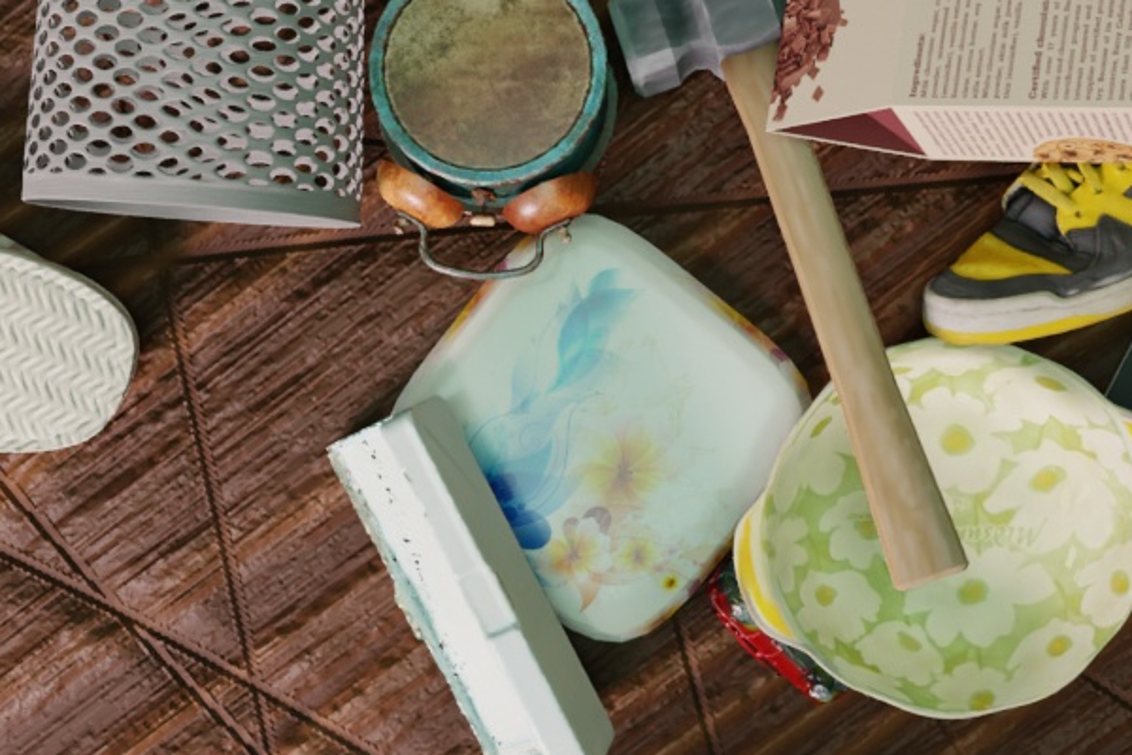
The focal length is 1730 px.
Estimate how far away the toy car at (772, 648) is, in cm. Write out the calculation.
Opposite edges: (714, 573), (826, 702)
True size ≈ 8.8 cm
Size in the image = sqrt((826 - 714)^2 + (702 - 573)^2) = 171 px
Depth = focal length * true size / size in the image = 1730 * 8.8 / 171 = 89.0 cm
